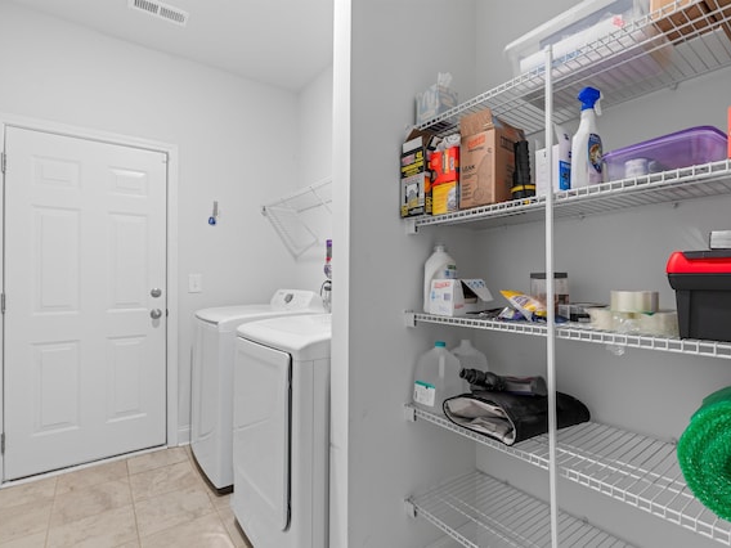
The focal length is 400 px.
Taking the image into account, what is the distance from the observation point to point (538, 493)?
4.86 ft

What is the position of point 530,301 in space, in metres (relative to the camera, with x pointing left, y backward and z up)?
(-0.48, -1.15, -0.08)

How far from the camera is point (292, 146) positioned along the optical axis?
133 inches

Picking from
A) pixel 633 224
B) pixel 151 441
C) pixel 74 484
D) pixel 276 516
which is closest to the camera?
pixel 633 224

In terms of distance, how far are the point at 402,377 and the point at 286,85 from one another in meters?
2.75

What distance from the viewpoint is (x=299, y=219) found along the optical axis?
3.30 m

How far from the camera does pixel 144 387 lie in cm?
274

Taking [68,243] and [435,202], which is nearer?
[435,202]

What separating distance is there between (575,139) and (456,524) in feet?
4.67

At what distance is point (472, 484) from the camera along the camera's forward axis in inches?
64.8

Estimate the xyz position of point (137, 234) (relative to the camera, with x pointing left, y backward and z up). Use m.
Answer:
(1.54, -2.72, 0.26)

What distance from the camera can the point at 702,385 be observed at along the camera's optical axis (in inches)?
43.2

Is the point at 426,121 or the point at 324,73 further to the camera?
the point at 324,73

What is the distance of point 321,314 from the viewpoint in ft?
7.66

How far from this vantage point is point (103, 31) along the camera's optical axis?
2.61 m

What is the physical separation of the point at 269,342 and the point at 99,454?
6.23ft

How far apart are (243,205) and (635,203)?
265 centimetres

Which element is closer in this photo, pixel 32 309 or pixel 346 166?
pixel 346 166

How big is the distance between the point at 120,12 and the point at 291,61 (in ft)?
3.47

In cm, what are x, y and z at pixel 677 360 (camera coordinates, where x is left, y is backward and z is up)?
(-91, -114, -25)

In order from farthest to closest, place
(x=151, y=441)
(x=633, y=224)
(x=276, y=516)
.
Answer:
(x=151, y=441) → (x=276, y=516) → (x=633, y=224)

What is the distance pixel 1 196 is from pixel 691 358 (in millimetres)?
3325

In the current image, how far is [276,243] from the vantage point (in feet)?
10.8
